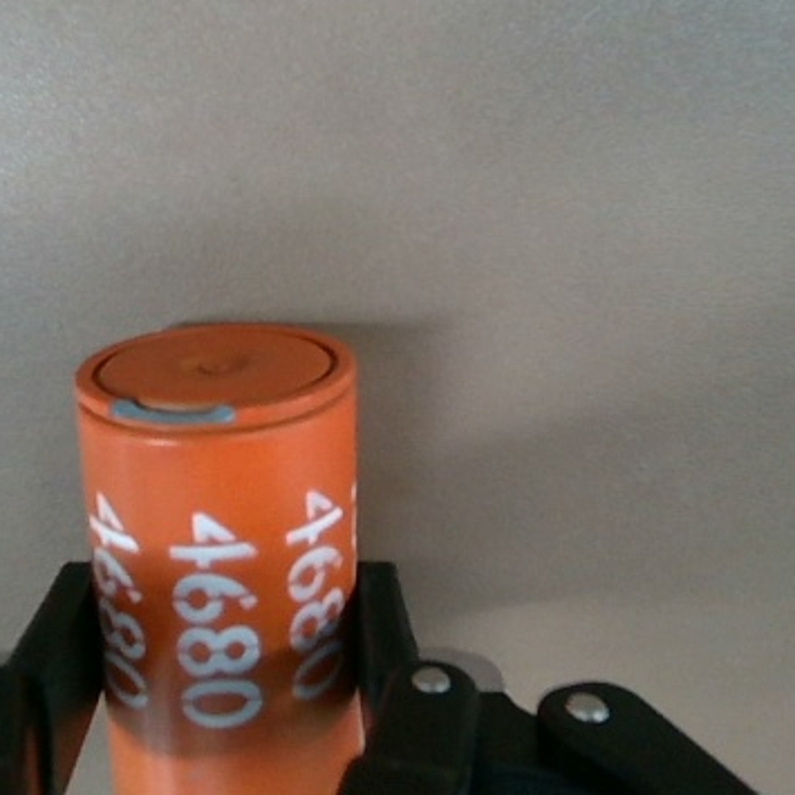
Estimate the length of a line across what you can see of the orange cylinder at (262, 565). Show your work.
Physical size ≈ 3.9 cm
Edge pixels: (96, 569), (355, 564)
Apparent size = √((355 - 96)² + (569 - 564)²) = 259 px
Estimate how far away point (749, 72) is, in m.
0.142
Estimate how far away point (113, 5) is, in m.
0.150
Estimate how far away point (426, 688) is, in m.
0.113
